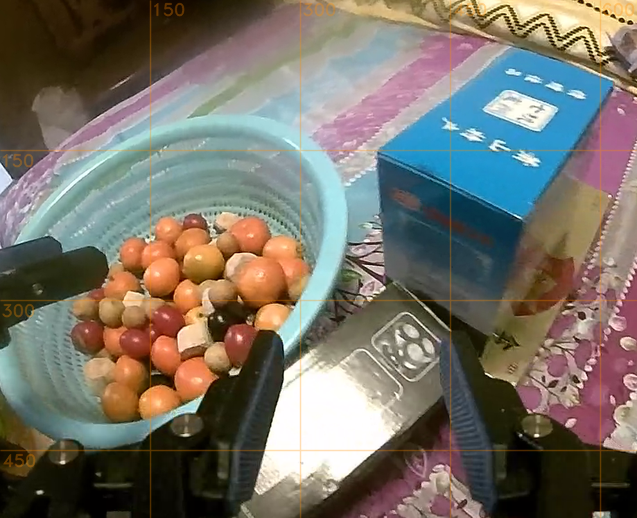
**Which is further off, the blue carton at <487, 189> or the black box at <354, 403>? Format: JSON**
{"answer": "black box"}

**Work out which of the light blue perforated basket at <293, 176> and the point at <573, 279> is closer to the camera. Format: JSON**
{"answer": "point at <573, 279>"}

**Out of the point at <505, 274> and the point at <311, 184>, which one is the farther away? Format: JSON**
{"answer": "point at <311, 184>"}

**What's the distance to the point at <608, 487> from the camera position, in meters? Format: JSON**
{"answer_m": 0.059}

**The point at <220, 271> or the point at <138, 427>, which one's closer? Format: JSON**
{"answer": "point at <138, 427>"}

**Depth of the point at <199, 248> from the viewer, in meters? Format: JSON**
{"answer_m": 0.384}

